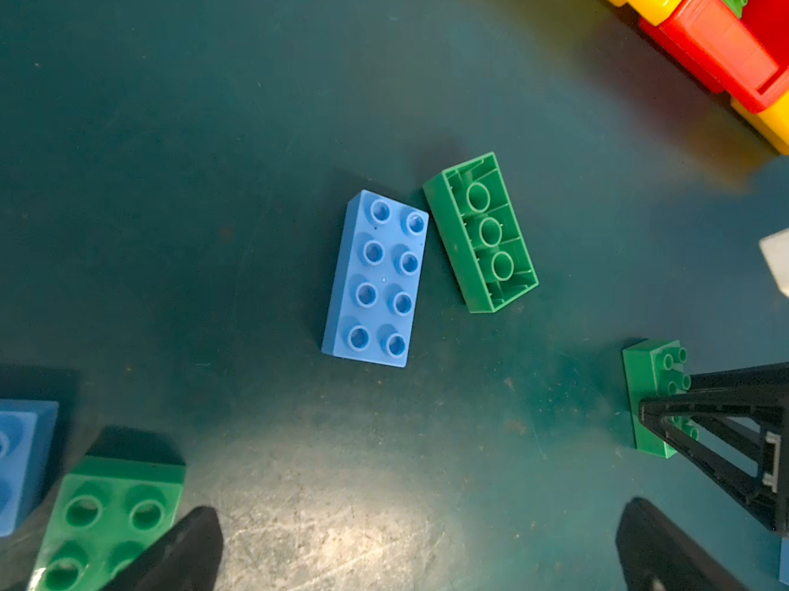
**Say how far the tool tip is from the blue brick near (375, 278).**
The fingertips are 8.8 cm from the blue brick near (375, 278).

